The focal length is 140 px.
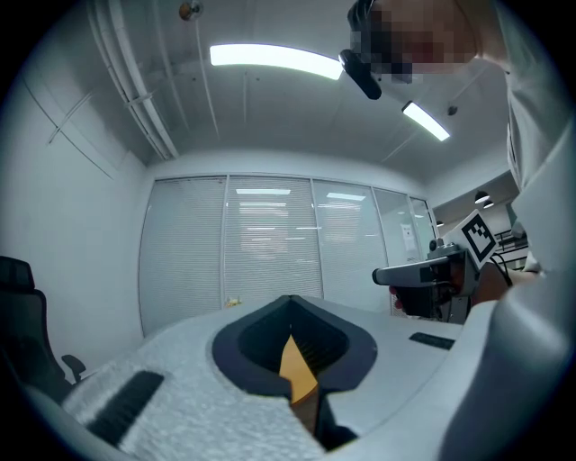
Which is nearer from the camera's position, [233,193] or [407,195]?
[233,193]

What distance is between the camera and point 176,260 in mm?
1220

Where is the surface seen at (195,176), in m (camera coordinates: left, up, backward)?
(1.184, 0.672, -1.479)

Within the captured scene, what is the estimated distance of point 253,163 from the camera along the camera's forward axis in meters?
1.68

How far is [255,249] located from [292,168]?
118.2cm

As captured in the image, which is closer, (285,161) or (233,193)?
(233,193)

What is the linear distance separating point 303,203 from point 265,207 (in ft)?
1.57

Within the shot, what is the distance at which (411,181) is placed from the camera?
233.0 cm

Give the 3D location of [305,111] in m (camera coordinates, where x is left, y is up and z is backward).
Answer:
(-0.281, 1.940, -1.804)

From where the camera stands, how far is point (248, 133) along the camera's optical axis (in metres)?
1.79

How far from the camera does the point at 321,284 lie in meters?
1.45

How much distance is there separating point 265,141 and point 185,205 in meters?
1.42

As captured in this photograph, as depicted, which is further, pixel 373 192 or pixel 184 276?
pixel 373 192

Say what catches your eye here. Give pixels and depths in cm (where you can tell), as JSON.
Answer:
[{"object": "glass wall", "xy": [269, 262]}, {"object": "paper notice", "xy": [409, 237], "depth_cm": 190.9}]

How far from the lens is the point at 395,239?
1815 millimetres

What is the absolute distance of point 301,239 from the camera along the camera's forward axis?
154.1 centimetres

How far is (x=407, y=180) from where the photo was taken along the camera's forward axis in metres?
2.29

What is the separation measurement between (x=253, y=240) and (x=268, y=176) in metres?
0.84
